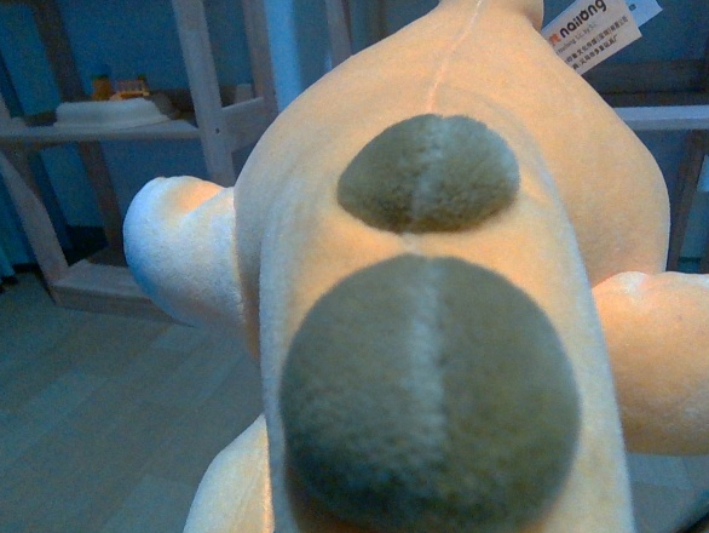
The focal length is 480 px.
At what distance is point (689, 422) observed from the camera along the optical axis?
9.1cm

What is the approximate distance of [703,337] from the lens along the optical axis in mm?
92

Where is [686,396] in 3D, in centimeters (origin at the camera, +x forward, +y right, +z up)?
(9.0, 6.4, -2.5)

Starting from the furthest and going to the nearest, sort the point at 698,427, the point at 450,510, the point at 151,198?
the point at 151,198, the point at 698,427, the point at 450,510

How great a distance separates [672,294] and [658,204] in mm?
31

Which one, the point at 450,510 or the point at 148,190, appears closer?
the point at 450,510

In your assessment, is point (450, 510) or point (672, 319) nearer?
point (450, 510)

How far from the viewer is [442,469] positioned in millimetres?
52

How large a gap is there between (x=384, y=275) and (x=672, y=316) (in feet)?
0.22

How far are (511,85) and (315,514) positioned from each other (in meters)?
0.10

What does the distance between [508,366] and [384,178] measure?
0.094 feet

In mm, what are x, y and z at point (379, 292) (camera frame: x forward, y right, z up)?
(62, 3, -3)

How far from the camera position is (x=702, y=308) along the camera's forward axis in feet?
0.31

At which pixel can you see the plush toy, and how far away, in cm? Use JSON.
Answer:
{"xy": [454, 280], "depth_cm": 6.0}

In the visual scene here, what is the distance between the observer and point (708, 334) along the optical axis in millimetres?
92

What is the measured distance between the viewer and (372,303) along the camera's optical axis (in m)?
0.06

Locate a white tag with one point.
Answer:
(592, 23)

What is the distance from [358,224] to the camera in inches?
2.63

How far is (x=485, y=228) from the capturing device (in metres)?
0.07
